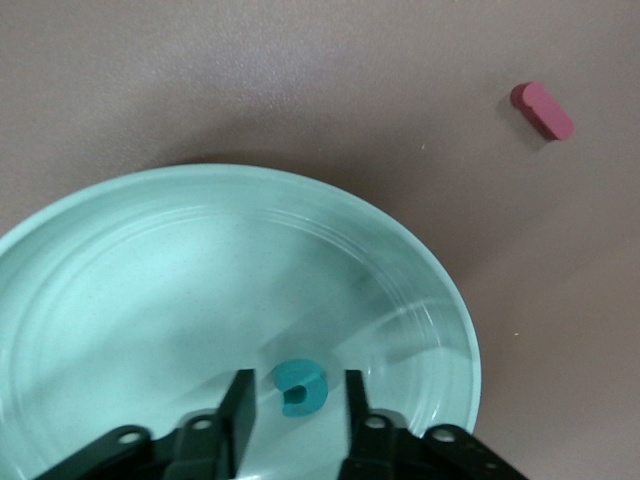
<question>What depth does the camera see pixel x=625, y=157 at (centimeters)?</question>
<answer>16.4</answer>
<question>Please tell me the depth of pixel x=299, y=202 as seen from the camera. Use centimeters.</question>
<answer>13.0</answer>
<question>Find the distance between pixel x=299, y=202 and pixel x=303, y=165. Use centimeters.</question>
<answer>2.1</answer>
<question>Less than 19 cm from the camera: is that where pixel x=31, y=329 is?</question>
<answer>Yes</answer>
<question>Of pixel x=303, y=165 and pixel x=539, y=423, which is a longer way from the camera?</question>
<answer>pixel x=539, y=423</answer>
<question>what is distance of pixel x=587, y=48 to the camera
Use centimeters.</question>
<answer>14.8</answer>
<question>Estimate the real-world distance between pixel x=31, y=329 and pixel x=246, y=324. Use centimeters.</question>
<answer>7.5</answer>
